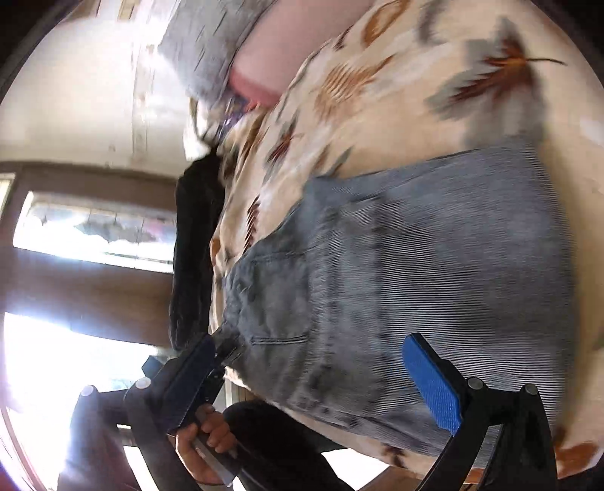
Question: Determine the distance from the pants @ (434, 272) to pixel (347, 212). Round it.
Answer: It's about 9 centimeters.

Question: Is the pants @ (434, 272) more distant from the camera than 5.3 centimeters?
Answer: Yes

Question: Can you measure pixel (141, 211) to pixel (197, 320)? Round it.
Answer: 87 centimeters

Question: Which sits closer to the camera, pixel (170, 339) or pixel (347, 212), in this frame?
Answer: Pixel (347, 212).

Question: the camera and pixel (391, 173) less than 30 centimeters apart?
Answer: Yes

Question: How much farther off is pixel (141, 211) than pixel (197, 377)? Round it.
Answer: Approximately 97 centimeters.

